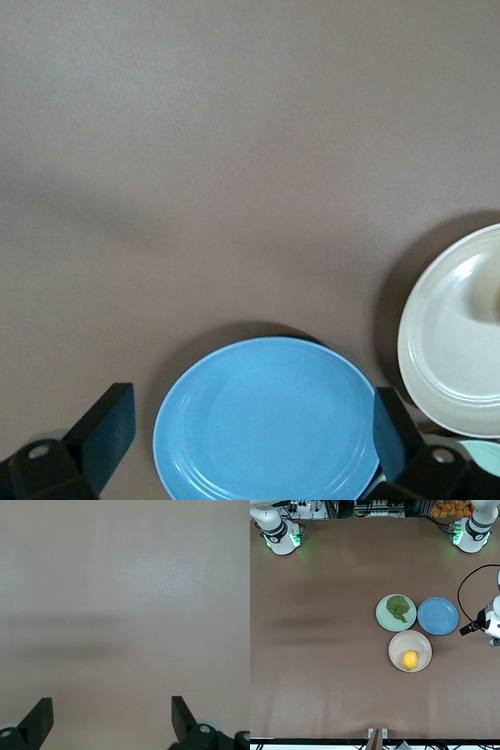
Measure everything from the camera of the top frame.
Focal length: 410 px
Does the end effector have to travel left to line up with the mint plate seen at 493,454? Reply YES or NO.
NO.

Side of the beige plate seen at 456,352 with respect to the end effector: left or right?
Right.

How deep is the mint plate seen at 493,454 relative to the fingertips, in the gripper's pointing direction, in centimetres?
20.1 cm.

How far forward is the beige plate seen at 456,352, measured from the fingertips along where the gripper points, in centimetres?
19.5 cm.

